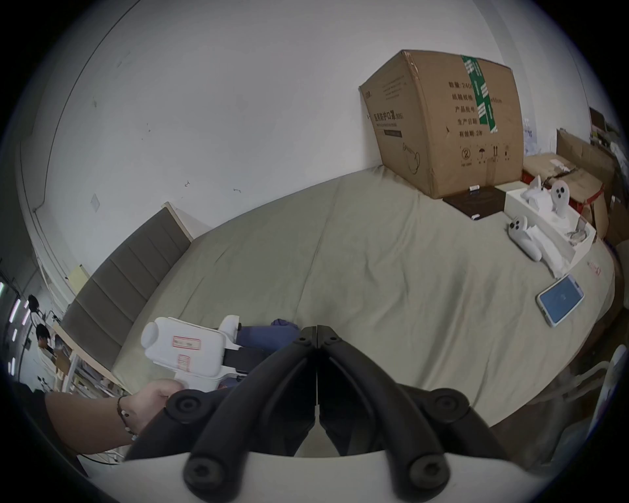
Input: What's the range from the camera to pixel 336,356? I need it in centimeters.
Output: Roughly 7.5 cm.
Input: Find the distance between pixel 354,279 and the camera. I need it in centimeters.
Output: That's 39.3 cm.
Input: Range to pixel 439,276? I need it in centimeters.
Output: Roughly 31.2 cm from the viewpoint.
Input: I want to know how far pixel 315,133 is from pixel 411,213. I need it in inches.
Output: Straight line: 29.5 in.
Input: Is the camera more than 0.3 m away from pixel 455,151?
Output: Yes
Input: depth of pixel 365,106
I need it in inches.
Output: It's 32.0 in away.
